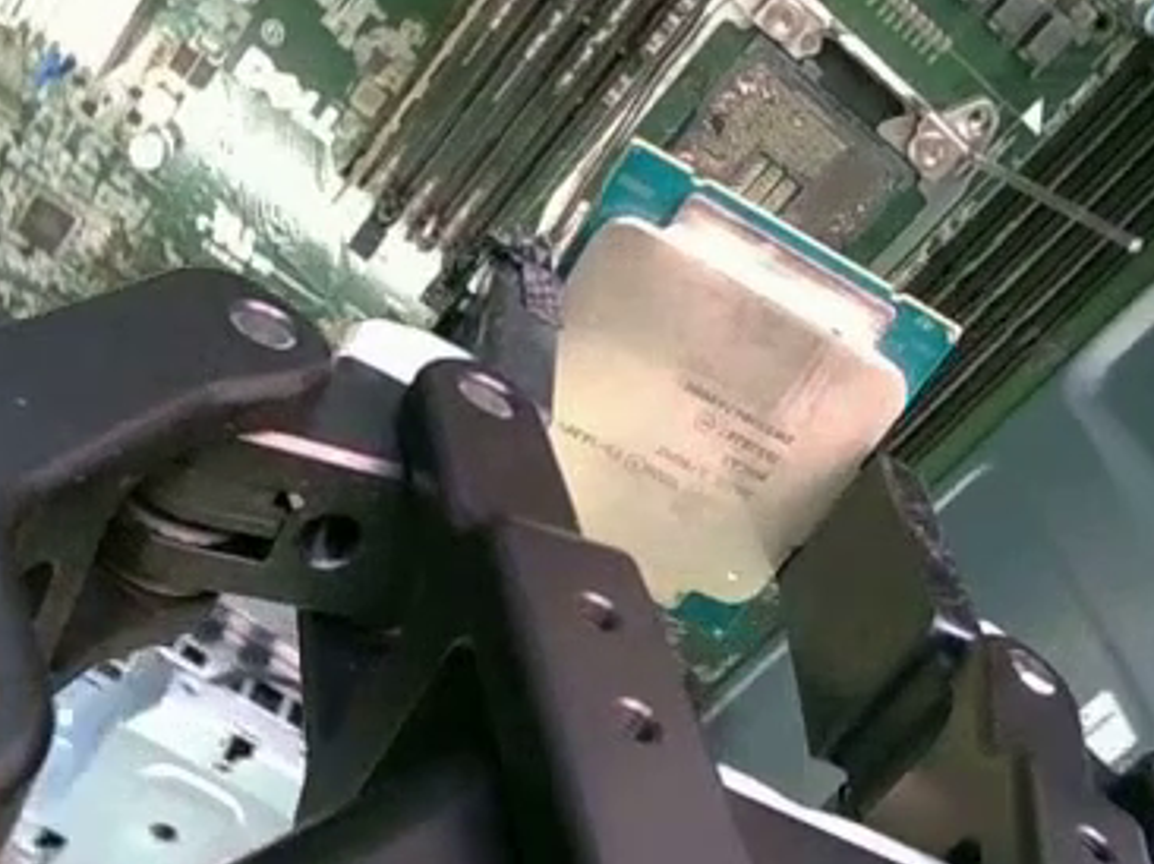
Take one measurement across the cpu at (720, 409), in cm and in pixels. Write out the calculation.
Physical span ≈ 4.1 cm
Endpoints: (560, 314), (844, 484)
Span in pixels = √((844 - 560)² + (484 - 314)²) = 331 px
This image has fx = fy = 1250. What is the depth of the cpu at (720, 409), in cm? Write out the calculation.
Depth = focal length · physical span / span in pixels = 1250 · 4.1 / 331 = 15.5 cm
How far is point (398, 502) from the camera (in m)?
0.108
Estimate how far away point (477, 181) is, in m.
0.297
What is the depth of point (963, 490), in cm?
33.1
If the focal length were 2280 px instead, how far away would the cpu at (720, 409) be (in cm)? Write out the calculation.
Depth = focal length · physical span / span in pixels = 2280 · 4.1 / 331 = 28.2 cm
